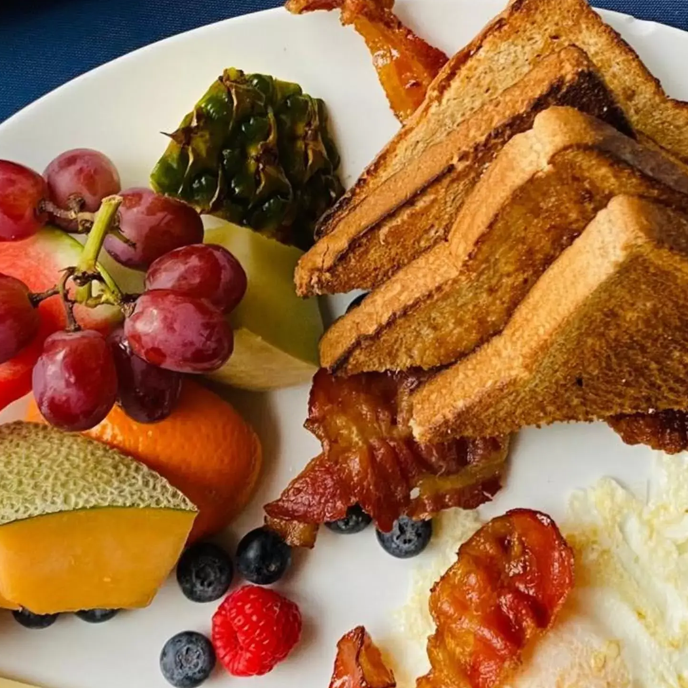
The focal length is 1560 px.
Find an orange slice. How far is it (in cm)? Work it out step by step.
Pixel: (191, 453)
Edge pixels: (31, 399), (256, 484)
Size in the image = √((256 − 31)² + (484 − 399)²) = 241 px
Real size ≈ 5.9 cm
Depth = focal length × real size / size in the image = 1560 × 5.9 / 241 = 38.2 cm
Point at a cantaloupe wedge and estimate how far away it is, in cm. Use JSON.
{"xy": [64, 518], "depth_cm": 36.4}
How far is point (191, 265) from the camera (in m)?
0.364
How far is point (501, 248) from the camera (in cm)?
35.5
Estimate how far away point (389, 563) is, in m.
0.397
